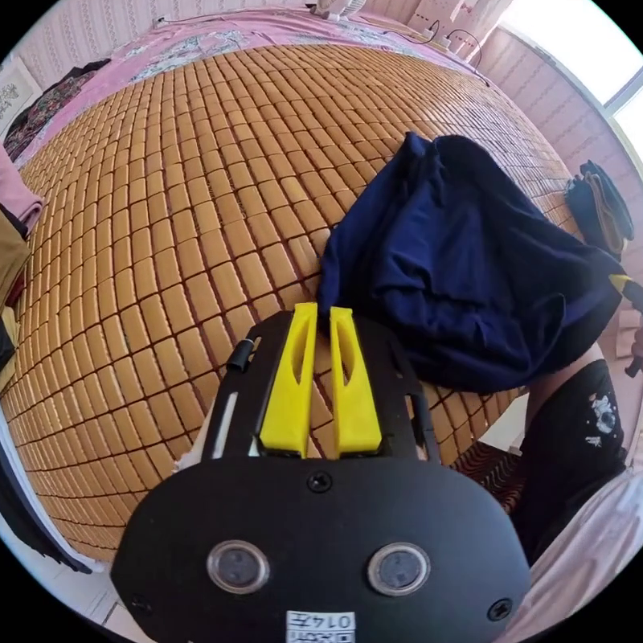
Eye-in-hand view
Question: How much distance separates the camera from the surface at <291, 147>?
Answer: 7.9in

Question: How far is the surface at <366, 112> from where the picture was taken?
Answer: 9.1in

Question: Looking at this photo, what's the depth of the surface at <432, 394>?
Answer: 7.1in

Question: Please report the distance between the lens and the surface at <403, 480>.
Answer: 1.9in

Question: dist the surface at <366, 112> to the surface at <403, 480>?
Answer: 15.0in

